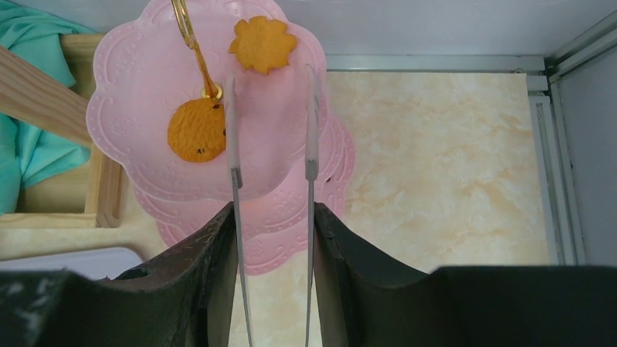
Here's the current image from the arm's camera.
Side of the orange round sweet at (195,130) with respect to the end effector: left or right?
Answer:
Left, no doubt.
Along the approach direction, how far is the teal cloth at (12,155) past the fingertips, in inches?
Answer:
Approx. 7.2 in.
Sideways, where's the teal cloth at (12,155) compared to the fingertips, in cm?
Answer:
It's 32.4 cm to the left.
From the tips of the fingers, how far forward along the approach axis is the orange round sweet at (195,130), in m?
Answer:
Roughly 0.073 m ahead of the tips.
